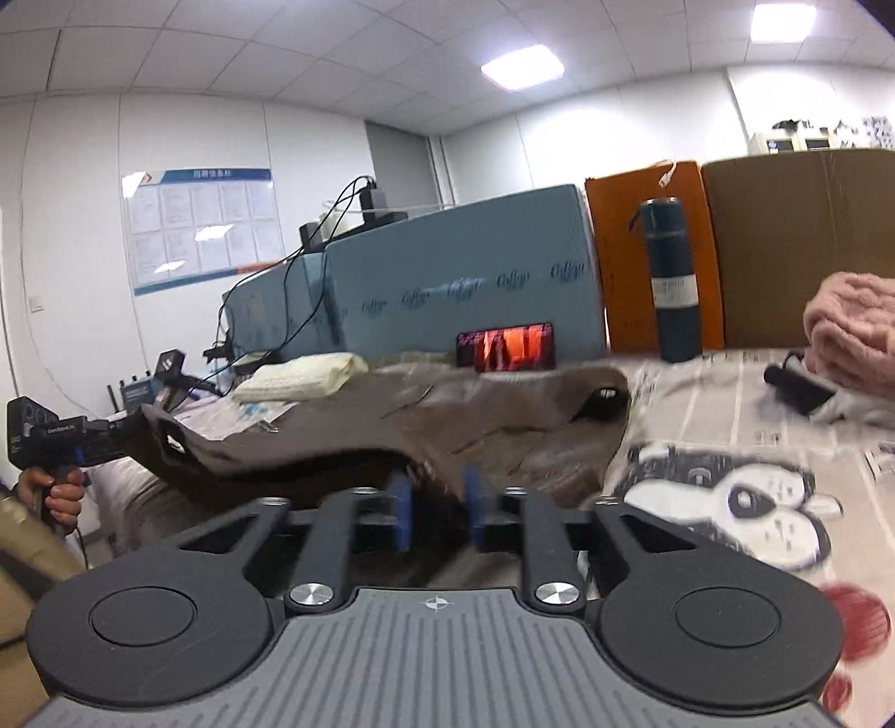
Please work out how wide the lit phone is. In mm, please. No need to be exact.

68 millimeters.

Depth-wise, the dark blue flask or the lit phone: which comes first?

The dark blue flask.

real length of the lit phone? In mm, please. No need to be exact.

158 millimeters.

